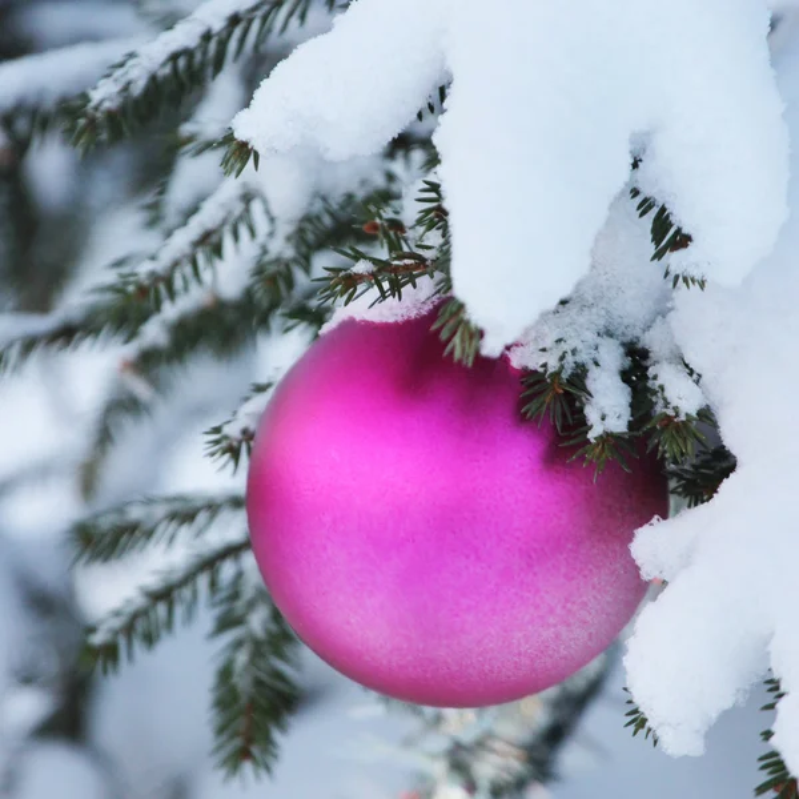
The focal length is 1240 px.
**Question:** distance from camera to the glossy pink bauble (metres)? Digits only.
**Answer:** 0.228

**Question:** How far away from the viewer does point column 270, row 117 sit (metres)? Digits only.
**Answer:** 0.211

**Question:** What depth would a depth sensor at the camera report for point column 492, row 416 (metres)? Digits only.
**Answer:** 0.229

